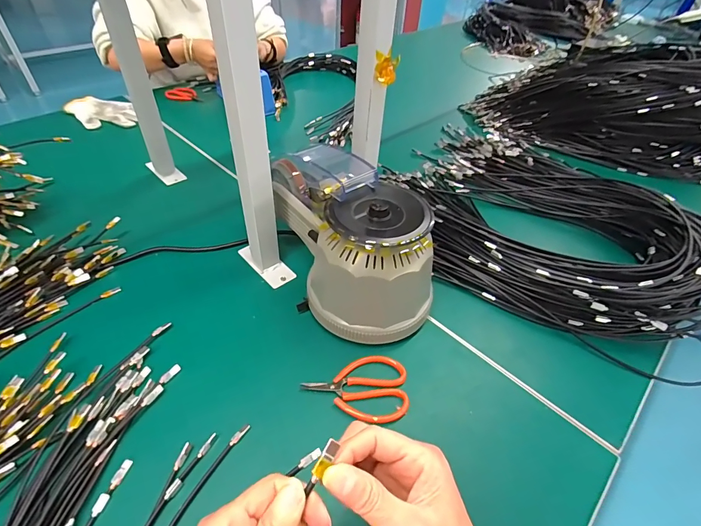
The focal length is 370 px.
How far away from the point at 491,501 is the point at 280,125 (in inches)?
33.06

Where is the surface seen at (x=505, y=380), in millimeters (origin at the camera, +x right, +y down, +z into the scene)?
(176, 134, 425)

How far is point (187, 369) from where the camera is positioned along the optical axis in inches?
16.27

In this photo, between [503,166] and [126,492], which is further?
[503,166]

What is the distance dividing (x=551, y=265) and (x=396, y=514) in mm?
409

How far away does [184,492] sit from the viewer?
1.092 ft

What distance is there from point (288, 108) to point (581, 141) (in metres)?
0.72

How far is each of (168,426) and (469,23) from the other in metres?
1.96

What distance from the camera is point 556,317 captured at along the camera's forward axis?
47.8 centimetres

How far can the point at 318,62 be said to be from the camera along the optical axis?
1.20 m

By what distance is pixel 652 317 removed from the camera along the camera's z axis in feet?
1.49

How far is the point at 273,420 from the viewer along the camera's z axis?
39.8 centimetres

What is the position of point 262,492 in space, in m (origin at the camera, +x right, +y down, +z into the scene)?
(-0.050, 0.130, 0.209)

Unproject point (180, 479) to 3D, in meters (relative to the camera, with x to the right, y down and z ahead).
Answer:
(-0.156, 0.198, 0.335)

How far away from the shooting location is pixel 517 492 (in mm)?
357

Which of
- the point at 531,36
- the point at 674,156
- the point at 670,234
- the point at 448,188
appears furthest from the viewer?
the point at 531,36

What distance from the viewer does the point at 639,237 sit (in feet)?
1.94

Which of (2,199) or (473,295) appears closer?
(473,295)

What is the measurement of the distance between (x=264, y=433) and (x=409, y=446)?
21.7 cm

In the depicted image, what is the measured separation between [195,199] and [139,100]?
0.18 meters

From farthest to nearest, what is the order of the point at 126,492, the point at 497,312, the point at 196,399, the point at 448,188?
1. the point at 448,188
2. the point at 497,312
3. the point at 196,399
4. the point at 126,492

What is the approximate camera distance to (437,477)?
219 millimetres

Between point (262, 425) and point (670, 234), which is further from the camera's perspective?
point (670, 234)
